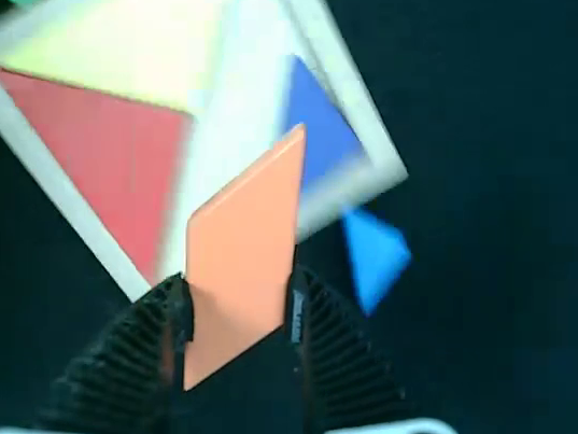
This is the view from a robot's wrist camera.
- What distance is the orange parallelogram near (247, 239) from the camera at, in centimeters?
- 12.9 centimeters.
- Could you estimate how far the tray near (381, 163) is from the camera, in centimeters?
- 19.4 centimeters.
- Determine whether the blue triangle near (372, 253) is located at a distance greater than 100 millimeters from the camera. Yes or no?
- Yes.
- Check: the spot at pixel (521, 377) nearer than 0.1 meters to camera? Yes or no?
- No.
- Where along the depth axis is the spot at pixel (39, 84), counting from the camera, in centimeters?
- 16.8 centimeters.
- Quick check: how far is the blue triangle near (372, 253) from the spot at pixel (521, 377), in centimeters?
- 10.5 centimeters.
